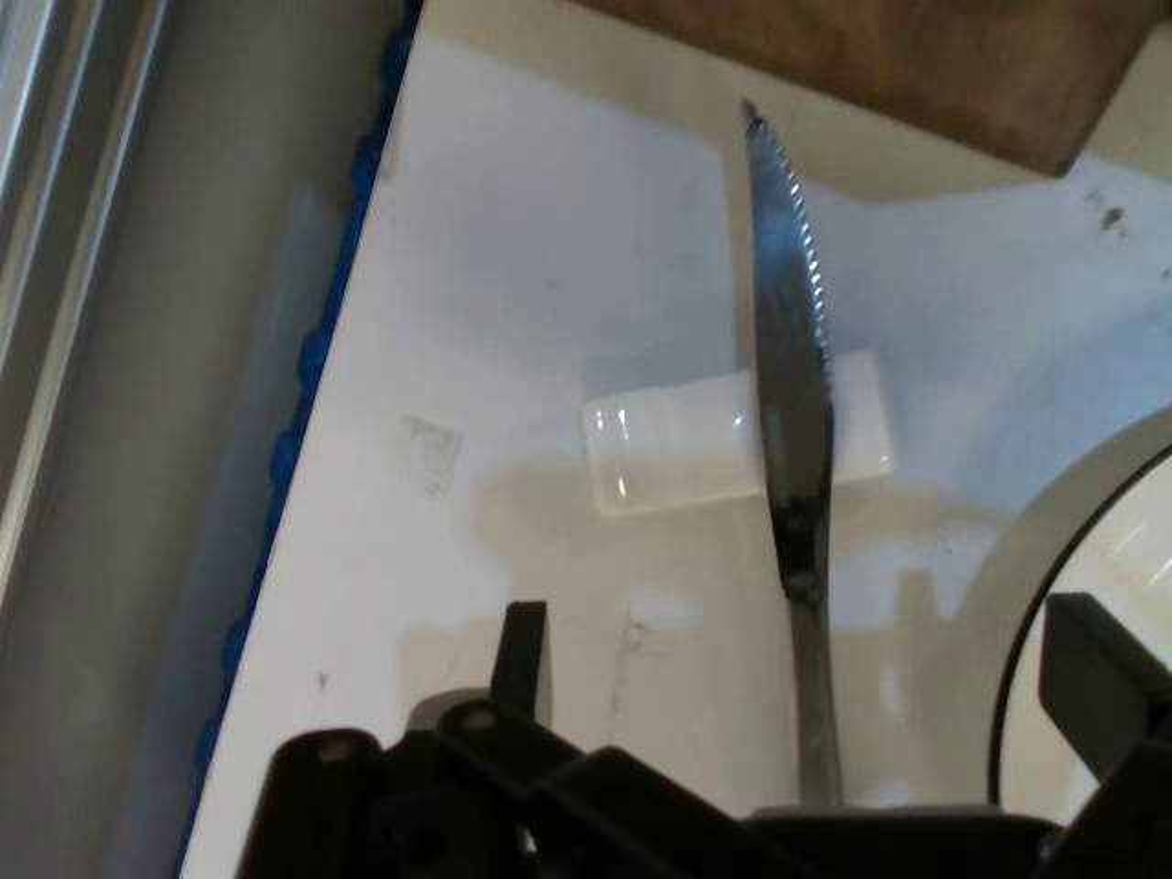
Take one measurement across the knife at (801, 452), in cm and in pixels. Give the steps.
True span ~ 1.6 cm
Edges: (765, 455), (832, 451)
Span in pixels = sqrt((832 - 765)**2 + (455 - 451)**2) = 67 px
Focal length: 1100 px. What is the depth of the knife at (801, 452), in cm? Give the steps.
Distance = focal length * true span / span in pixels = 1100 * 1.6 / 67 = 26.3 cm
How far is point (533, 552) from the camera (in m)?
0.29
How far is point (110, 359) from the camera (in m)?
0.42
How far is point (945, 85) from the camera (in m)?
0.23
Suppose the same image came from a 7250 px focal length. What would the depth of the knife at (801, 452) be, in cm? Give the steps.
Distance = focal length * true span / span in pixels = 7250 * 1.6 / 67 = 173.1 cm
